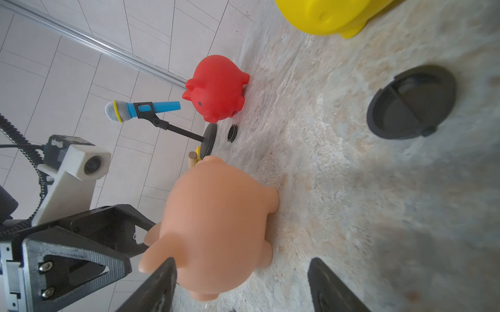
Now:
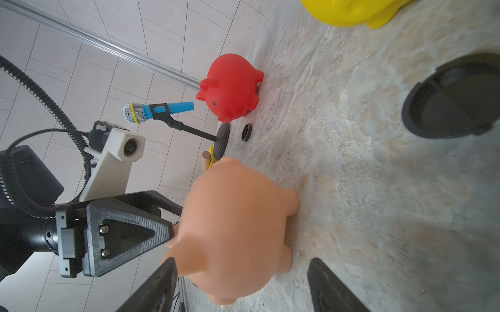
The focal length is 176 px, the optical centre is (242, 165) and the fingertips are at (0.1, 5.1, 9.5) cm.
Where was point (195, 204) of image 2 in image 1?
[178, 202]
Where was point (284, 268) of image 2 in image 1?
[264, 263]
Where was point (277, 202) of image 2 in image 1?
[259, 199]
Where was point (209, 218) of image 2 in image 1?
[191, 214]
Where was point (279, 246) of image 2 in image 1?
[260, 242]
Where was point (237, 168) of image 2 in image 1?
[219, 166]
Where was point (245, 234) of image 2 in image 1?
[226, 230]
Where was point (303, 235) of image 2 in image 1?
[282, 231]
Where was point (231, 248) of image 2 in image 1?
[213, 244]
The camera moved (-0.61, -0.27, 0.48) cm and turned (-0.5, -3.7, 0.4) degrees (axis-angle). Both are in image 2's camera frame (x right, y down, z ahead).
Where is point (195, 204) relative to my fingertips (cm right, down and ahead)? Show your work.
Same point in image 1: (178, 202)
Lens distortion: small
With the camera's turn undone = (178, 202) rotated by (0.5, 3.7, -0.4) degrees = (191, 200)
Parallax in x = 191 - 195 = -4 px, too small to triangulate
Depth ≈ 14.8 cm
Right of the camera ≈ -3.9 cm
Down from the camera ≈ 3.1 cm
Offset = (right, down, depth) - fingertips = (-3.9, 3.1, 14.8) - (0.1, 5.1, 9.5) = (-4.0, -2.0, 5.3) cm
Between the fingers? no
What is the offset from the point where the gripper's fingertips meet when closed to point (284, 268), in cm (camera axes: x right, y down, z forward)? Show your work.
Same point in image 1: (264, 263)
Lens distortion: small
With the camera's turn undone = (264, 263) rotated by (0.5, 3.7, -0.4) degrees = (276, 262)
Parallax in x = 276 - 284 = -8 px, too small to triangulate
Depth ≈ 16.2 cm
Right of the camera ≈ 3.9 cm
Down from the camera ≈ 8.9 cm
Offset = (right, down, depth) - fingertips = (3.9, 8.9, 16.2) - (0.1, 5.1, 9.5) = (3.8, 3.8, 6.7) cm
Between the fingers? no
